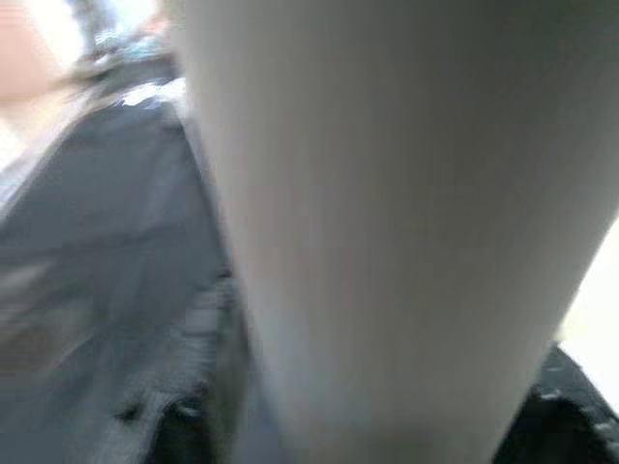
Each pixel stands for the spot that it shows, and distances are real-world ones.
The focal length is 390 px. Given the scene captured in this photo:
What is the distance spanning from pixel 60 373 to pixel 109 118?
0.38 m

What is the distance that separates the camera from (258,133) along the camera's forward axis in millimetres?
45

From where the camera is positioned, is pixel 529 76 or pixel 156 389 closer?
pixel 529 76

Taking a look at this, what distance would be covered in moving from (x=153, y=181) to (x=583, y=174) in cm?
37.5

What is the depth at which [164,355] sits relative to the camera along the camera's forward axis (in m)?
0.07

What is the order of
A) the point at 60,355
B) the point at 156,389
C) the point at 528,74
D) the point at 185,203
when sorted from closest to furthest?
the point at 528,74, the point at 156,389, the point at 60,355, the point at 185,203

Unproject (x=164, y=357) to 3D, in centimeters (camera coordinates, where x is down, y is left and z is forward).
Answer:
(2.2, 2.5, 6.6)

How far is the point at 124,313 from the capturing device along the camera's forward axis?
24.6cm

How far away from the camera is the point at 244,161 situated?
48 mm

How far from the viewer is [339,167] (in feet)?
0.14

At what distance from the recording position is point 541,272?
0.05 meters

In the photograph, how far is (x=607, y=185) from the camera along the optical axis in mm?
44

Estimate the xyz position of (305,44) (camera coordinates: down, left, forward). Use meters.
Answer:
(-0.018, 0.000, 0.038)

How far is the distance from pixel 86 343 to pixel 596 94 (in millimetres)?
266

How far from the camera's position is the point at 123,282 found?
0.27 m

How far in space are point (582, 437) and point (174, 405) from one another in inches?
2.40

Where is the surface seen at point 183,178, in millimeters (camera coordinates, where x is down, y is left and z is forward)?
(-45, 120, 367)

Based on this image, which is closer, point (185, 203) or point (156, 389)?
point (156, 389)

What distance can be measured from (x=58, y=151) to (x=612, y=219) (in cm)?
51.5

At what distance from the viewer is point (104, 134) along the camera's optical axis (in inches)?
18.12

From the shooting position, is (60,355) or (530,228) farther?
(60,355)

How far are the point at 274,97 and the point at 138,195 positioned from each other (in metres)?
0.35

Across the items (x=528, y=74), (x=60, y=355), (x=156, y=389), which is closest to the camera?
(x=528, y=74)
